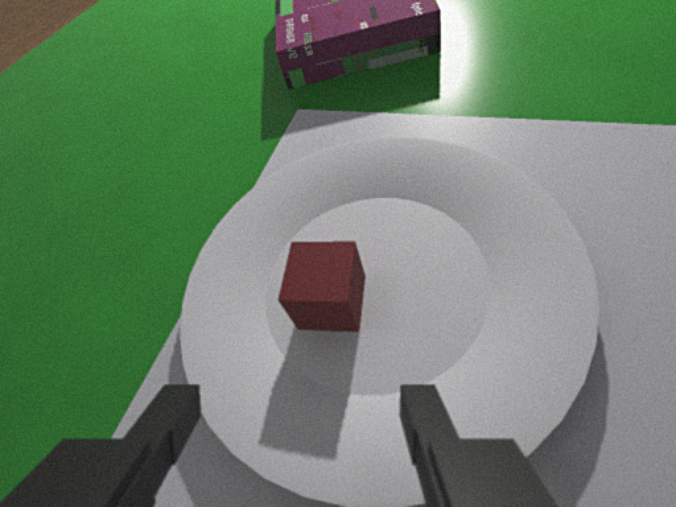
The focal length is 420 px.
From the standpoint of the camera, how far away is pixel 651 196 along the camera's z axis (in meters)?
0.243

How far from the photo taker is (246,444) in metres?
0.197

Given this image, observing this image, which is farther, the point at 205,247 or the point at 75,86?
the point at 75,86

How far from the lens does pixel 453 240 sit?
0.817 ft

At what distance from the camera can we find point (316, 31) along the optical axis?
1.178 ft

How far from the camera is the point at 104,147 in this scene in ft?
1.286

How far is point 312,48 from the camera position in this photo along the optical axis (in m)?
0.353

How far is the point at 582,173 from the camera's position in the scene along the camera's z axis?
0.860ft

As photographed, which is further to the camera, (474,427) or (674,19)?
(674,19)

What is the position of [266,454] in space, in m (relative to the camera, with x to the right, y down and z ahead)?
(-0.033, 0.093, 0.193)

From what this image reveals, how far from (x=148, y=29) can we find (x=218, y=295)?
0.439m

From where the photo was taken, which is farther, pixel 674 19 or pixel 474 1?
pixel 474 1

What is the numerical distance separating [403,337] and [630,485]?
0.364 feet

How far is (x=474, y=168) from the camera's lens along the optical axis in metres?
0.266

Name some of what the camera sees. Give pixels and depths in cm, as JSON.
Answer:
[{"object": "cube", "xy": [324, 285], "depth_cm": 20.7}, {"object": "plate", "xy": [431, 313], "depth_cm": 22.6}, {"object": "box", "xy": [351, 36], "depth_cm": 34.8}]

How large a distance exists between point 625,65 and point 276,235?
0.286 m

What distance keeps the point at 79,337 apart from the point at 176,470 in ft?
0.391

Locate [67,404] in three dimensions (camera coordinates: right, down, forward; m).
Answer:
(-0.159, 0.089, 0.245)
